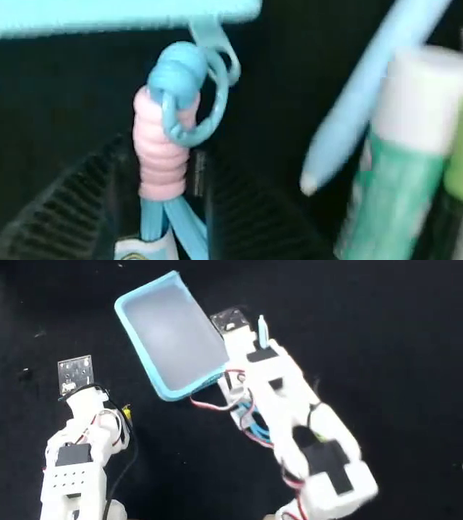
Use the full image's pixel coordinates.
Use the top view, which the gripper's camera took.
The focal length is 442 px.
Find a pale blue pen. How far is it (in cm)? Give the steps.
Pixel: (407, 24)
Edges: (386, 15), (425, 38)
Size in pixels = sqrt((425 - 386)^2 + (38 - 15)^2) = 45 px
Real size ≈ 1.2 cm
Depth = focal length * real size / size in pixels = 442 * 1.2 / 45 = 11.8 cm
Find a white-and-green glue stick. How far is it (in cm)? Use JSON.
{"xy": [412, 152], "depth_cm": 11.2}
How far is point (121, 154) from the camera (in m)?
0.118
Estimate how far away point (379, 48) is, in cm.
12.2
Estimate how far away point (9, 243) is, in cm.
8.9
